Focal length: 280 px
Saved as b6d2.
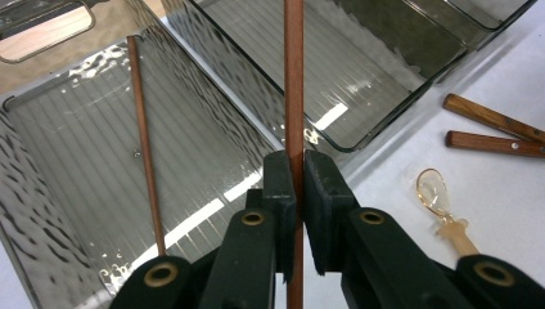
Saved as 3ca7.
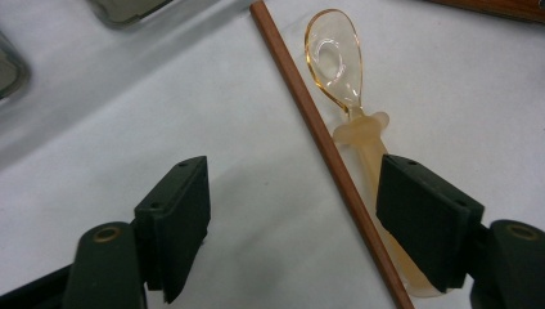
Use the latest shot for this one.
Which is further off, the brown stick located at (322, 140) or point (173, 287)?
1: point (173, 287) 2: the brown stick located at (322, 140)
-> 2: the brown stick located at (322, 140)
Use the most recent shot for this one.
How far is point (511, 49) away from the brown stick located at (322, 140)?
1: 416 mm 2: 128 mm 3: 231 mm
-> 2: 128 mm
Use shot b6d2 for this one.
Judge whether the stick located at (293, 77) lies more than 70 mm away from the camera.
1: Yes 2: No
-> 1: Yes
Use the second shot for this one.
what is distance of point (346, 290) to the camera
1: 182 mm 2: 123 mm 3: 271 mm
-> 2: 123 mm
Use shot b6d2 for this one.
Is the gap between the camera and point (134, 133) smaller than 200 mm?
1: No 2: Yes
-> 1: No
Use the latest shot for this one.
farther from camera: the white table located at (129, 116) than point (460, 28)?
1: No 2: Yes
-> 1: No
